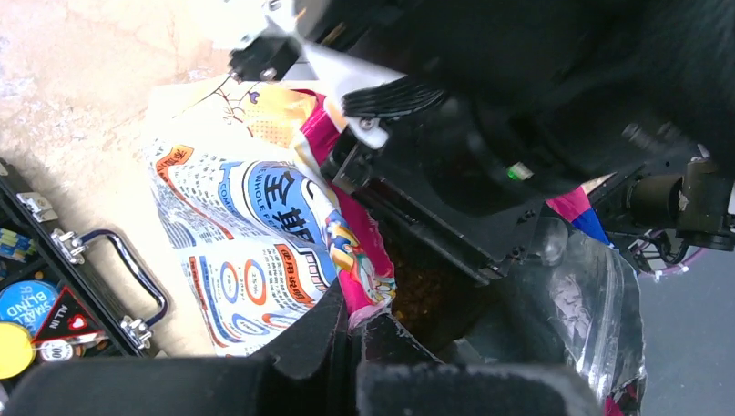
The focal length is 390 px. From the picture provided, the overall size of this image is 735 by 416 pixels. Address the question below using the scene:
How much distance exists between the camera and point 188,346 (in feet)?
1.302

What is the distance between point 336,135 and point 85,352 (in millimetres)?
371

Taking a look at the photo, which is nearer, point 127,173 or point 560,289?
point 560,289

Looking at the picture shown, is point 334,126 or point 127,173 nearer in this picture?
point 334,126

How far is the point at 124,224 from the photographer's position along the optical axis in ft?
1.248

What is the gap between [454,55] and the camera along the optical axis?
0.069 meters

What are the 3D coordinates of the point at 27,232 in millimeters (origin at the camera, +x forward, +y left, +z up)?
(336, 288, -21)

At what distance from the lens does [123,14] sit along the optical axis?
37.0 centimetres

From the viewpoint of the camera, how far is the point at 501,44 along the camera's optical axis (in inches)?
2.69

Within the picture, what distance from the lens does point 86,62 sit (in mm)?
368

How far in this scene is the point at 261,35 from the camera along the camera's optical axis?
0.146m

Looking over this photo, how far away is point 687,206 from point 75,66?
60.8cm

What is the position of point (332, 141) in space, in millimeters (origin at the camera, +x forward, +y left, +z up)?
(154, 13, 26)

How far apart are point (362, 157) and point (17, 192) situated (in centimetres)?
34.7

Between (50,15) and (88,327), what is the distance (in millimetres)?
285

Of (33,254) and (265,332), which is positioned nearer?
(265,332)

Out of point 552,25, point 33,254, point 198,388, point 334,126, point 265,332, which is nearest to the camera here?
point 198,388

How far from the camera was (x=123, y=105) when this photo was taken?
1.230ft

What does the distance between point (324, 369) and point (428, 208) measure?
9.8cm

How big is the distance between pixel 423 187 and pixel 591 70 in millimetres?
85

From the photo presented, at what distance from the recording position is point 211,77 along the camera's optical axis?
1.267 ft

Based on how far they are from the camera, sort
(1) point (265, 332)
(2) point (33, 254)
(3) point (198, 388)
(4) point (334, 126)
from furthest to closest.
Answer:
1. (2) point (33, 254)
2. (1) point (265, 332)
3. (4) point (334, 126)
4. (3) point (198, 388)

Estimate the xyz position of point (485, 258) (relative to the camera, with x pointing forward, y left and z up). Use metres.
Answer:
(0.167, -0.051, -0.022)
